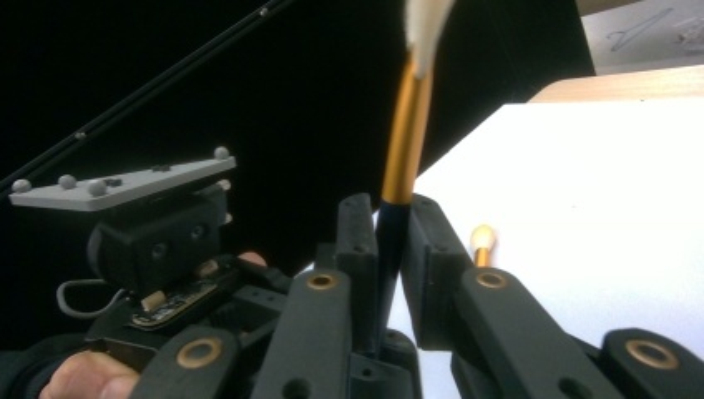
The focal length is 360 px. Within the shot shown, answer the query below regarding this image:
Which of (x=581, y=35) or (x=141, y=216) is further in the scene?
(x=581, y=35)

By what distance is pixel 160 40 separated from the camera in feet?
2.627

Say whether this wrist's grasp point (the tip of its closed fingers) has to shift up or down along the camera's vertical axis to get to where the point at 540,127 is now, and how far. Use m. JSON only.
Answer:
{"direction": "up", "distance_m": 0.099}

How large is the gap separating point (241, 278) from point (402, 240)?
0.105m

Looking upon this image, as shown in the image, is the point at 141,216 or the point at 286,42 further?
the point at 286,42

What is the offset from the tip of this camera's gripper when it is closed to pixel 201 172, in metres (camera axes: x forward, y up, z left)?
(0.049, 0.021, 0.076)

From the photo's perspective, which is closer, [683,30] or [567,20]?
[567,20]

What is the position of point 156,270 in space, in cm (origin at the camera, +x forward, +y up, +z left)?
(15.2, -2.9, 8.2)

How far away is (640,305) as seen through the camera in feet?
0.719

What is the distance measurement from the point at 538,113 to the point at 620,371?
1.590 feet

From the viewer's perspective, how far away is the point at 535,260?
0.289 meters

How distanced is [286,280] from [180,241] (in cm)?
5.0

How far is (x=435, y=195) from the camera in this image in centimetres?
45.1

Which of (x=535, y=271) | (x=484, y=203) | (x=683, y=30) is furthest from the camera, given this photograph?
(x=683, y=30)

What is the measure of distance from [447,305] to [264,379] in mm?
44

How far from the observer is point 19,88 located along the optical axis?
71.8 cm

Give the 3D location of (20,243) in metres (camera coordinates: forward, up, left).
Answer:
(0.750, -0.088, 0.691)

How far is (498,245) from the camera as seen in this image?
0.325 meters

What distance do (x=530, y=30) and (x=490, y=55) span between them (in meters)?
0.137

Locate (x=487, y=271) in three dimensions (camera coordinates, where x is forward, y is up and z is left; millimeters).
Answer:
(74, -14, -28)

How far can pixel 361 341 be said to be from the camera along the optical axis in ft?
0.263

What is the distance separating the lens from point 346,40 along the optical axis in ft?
3.133

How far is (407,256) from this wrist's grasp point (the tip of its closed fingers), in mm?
22

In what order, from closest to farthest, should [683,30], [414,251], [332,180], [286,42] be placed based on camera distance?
1. [414,251]
2. [286,42]
3. [332,180]
4. [683,30]

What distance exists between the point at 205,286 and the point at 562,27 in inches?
52.15

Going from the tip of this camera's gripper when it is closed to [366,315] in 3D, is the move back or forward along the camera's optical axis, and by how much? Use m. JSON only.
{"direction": "back", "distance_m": 0.034}

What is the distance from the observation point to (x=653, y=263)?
9.21 inches
